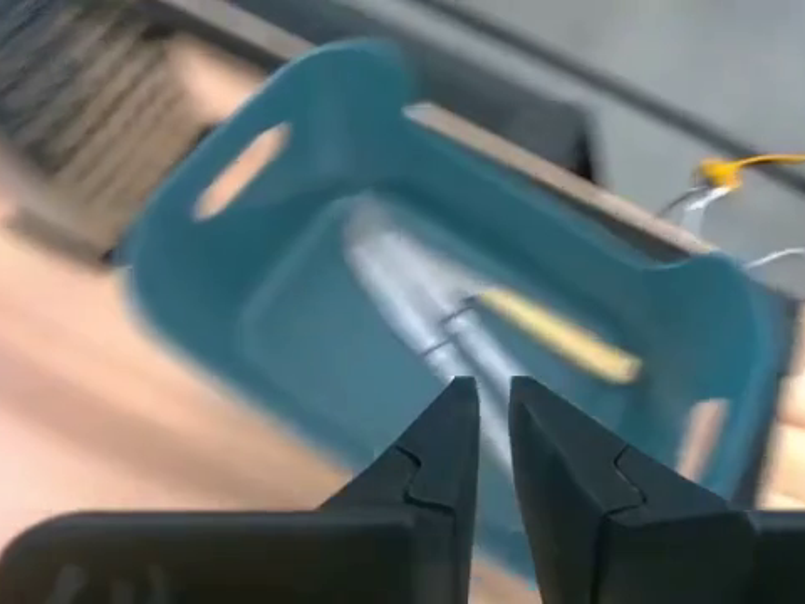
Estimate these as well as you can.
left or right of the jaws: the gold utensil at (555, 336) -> right
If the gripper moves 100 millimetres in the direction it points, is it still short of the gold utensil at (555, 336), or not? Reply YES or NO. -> YES.
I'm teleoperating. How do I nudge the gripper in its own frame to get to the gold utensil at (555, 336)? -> 58 millimetres right, then 90 millimetres down, then 233 millimetres forward.
